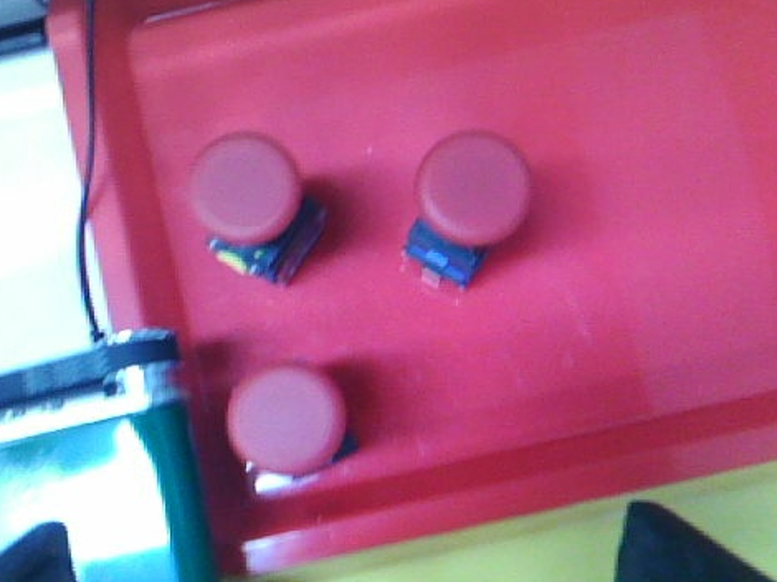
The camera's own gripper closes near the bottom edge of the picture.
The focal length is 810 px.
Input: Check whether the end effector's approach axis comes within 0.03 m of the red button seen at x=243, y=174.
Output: no
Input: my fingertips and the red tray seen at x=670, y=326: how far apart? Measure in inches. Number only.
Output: 10.1
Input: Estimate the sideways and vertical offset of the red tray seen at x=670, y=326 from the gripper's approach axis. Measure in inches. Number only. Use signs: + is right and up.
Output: [5.1, -1.4]
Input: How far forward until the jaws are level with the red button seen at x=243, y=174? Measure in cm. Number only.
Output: 17.4
